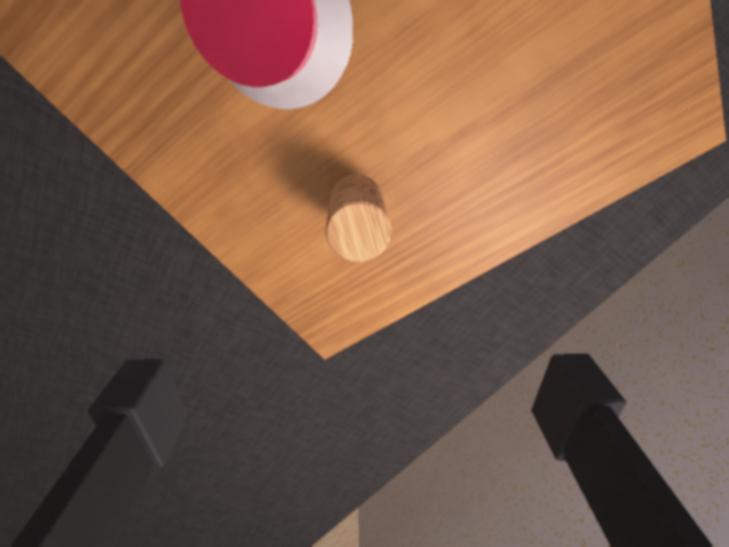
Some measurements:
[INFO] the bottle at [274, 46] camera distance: 8 centimeters
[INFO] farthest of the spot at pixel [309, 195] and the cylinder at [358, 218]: the spot at pixel [309, 195]
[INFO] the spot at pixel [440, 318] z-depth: 30 centimeters
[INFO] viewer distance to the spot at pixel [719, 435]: 41 centimeters
